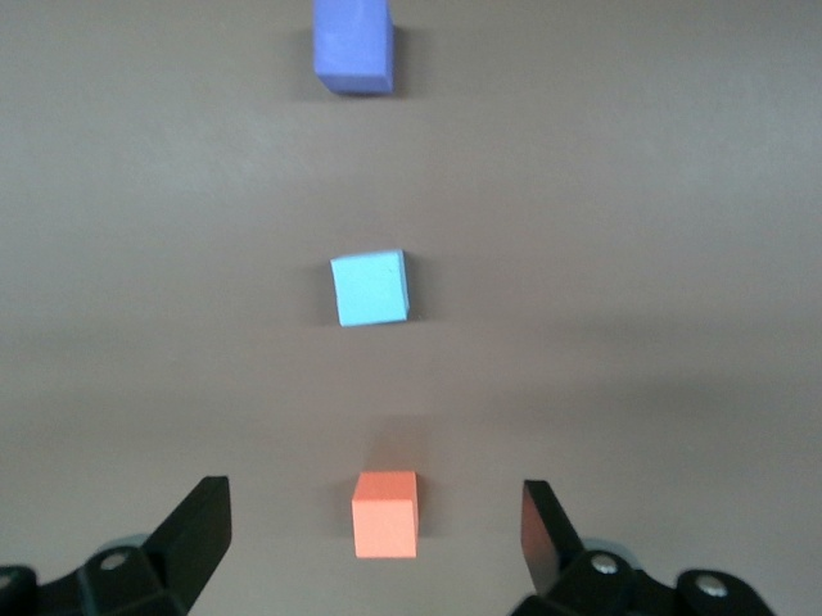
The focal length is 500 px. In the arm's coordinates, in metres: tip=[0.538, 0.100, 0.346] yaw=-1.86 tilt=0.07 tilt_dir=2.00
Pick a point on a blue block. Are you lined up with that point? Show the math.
Blue block: at (352, 28)
Spot straight below the gripper: (418, 313)
Error right in the picture ≈ -0.049 m
Error up in the picture ≈ 0.247 m
Picture right, in the arm's axes = (cos(yaw), sin(yaw)) = (cos(-1.86), sin(-1.86)) = (-0.285, -0.958)
Picture up, in the arm's axes = (-sin(yaw), cos(yaw)) = (0.958, -0.285)
Move = error right × picture right + error up × picture up = -0.049 × (-0.285, -0.958) + 0.247 × (0.958, -0.285) = (0.251, -0.023) m
Target = tip + move = (0.538, 0.100) + (0.251, -0.023) = (0.789, 0.077) m
Length of the move = √(0.251² + (-0.023)²) = 0.252 m
Lined up (within 0.02 m)? 0.252 ≥ 0.02, so no
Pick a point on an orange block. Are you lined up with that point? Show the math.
Orange block: at (383, 503)
Spot straight below the gripper: (418, 313)
Error right in the picture ≈ -0.034 m
Error up in the picture ≈ -0.183 m
Picture right, in the arm's axes = (cos(yaw), sin(yaw)) = (cos(-1.86), sin(-1.86)) = (-0.285, -0.958)
Picture up, in the arm's axes = (-sin(yaw), cos(yaw)) = (0.958, -0.285)
Move = error right × picture right + error up × picture up = -0.034 × (-0.285, -0.958) + (-0.183) × (0.958, -0.285) = (-0.166, 0.085) m
Target = tip + move = (0.538, 0.100) + (-0.166, 0.085) = (0.372, 0.185) m
Length of the move = √((-0.166)² + 0.085²) = 0.186 m
Lined up (within 0.02 m)? 0.186 ≥ 0.02, so no
